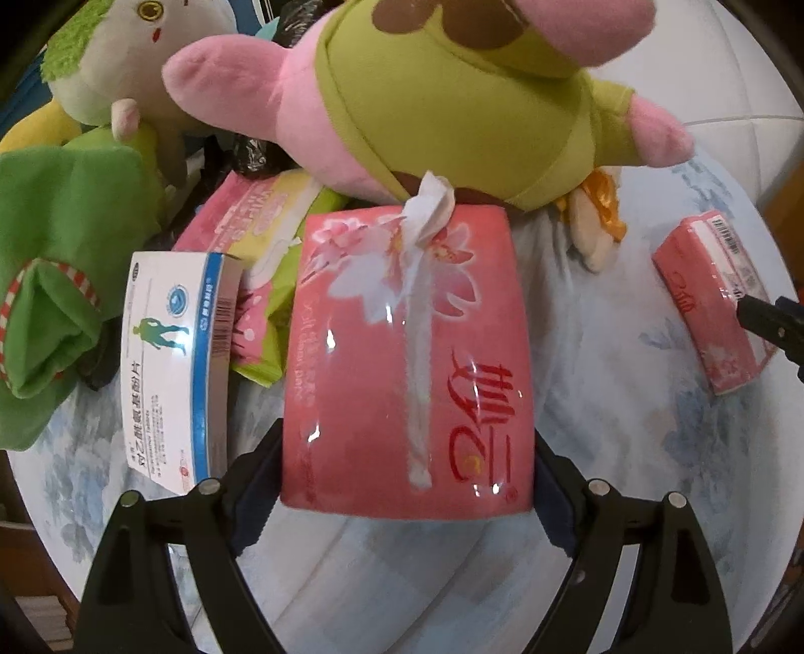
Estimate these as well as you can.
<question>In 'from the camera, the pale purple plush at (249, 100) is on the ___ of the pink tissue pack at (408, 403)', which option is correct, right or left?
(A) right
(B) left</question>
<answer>(B)</answer>
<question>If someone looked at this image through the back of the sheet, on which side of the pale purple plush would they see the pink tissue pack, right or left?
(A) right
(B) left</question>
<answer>(B)</answer>
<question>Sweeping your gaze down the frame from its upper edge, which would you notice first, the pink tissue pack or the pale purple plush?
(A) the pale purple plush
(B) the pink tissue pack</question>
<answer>(A)</answer>
